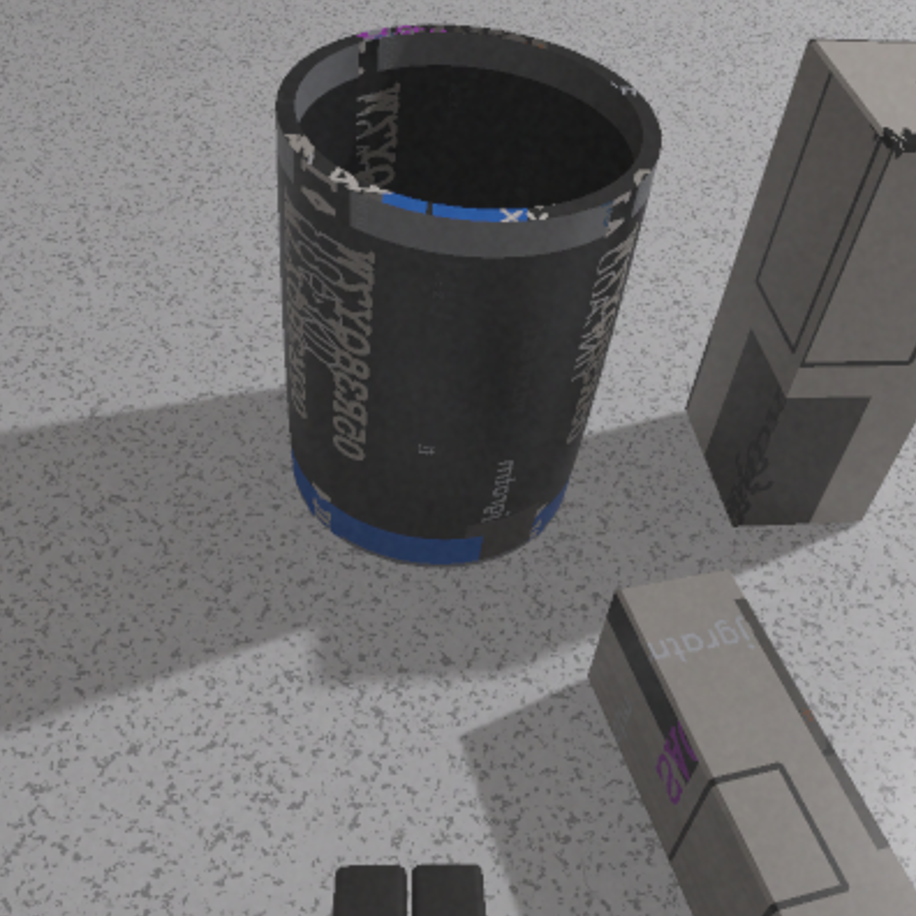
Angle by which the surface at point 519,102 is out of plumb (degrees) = 0
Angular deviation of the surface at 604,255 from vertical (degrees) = 1
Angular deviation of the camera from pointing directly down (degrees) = 45
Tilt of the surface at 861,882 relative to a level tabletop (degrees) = 0
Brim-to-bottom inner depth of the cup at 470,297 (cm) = 9
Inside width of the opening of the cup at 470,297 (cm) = 7
